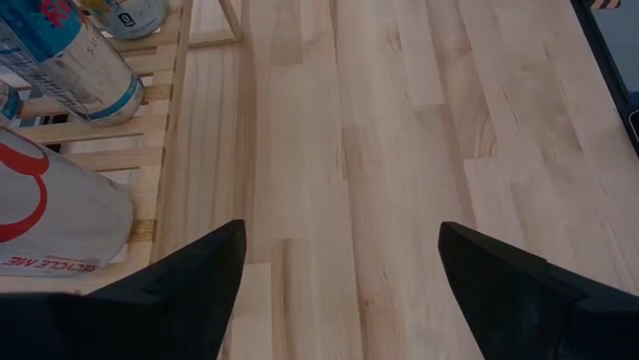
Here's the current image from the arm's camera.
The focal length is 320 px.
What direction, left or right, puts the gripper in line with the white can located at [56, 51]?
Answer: left
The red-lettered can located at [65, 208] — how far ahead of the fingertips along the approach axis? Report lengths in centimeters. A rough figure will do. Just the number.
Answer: 4
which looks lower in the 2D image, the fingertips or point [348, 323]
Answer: point [348, 323]
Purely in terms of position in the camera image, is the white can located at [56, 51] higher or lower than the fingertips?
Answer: higher
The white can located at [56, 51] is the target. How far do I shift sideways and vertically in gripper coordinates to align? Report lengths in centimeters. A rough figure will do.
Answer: left by 16 / up by 6
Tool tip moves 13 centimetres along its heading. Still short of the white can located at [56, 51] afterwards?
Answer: no
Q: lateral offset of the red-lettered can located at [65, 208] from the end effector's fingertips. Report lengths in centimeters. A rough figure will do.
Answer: left by 13
